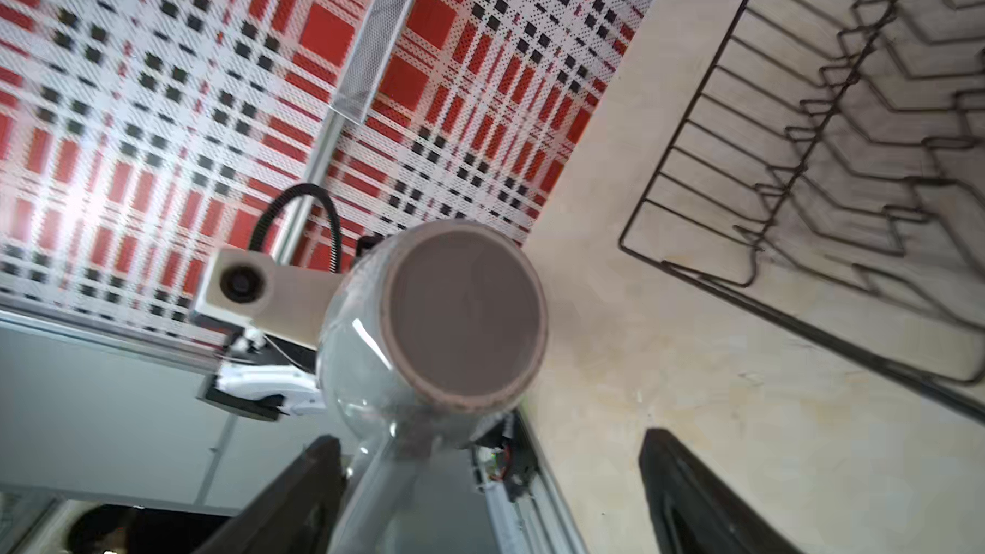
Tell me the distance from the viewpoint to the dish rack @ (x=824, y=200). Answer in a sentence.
From the lens, the dish rack @ (x=824, y=200) is about 31.9 centimeters away.
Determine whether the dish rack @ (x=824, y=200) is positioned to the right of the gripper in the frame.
yep
